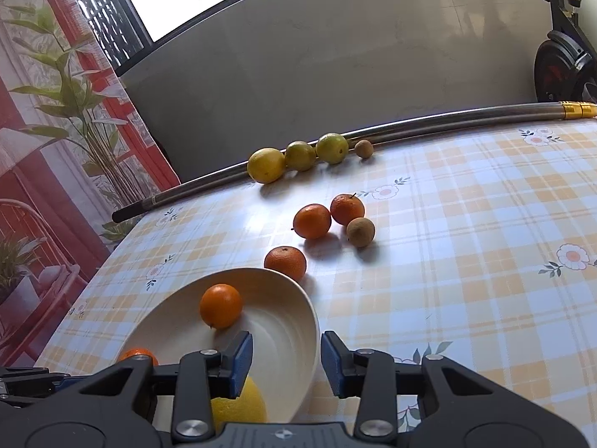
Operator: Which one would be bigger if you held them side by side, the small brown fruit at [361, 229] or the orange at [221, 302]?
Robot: orange
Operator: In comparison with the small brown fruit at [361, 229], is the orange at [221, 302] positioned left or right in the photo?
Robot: left
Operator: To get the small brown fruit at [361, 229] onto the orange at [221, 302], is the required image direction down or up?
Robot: down
